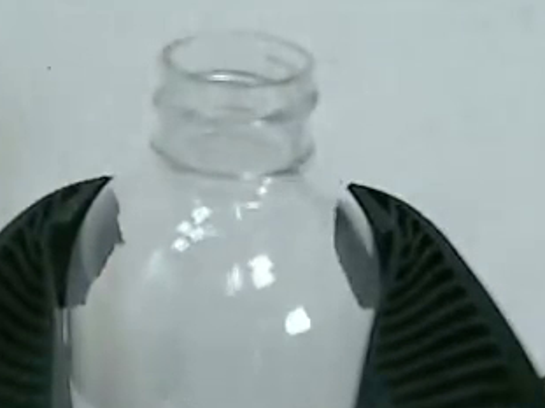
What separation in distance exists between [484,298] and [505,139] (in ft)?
0.449

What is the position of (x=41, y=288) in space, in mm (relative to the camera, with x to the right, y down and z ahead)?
(-31, 11, 106)

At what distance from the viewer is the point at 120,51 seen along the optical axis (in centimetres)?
18.7

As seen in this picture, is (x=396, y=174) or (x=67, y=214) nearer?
(x=67, y=214)

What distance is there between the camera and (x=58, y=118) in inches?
7.27

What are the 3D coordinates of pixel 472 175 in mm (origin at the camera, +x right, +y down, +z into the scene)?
(57, -8, 229)

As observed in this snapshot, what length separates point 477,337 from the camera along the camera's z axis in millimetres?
99

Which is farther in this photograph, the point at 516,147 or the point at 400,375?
the point at 516,147

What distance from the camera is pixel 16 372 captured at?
93mm

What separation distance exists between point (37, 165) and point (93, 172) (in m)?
0.013

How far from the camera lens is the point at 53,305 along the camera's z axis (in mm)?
105

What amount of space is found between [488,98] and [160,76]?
0.096 meters

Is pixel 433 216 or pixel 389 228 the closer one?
pixel 389 228

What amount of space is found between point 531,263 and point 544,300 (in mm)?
13

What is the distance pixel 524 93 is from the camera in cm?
23.2

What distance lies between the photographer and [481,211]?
9.14 inches

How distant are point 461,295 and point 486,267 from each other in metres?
0.136

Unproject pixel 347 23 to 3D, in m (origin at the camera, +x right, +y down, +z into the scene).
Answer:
(0.020, -0.048, 0.208)

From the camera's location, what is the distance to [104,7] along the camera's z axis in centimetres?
18.4

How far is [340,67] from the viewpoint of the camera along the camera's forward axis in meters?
0.209

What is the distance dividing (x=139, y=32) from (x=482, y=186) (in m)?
0.109
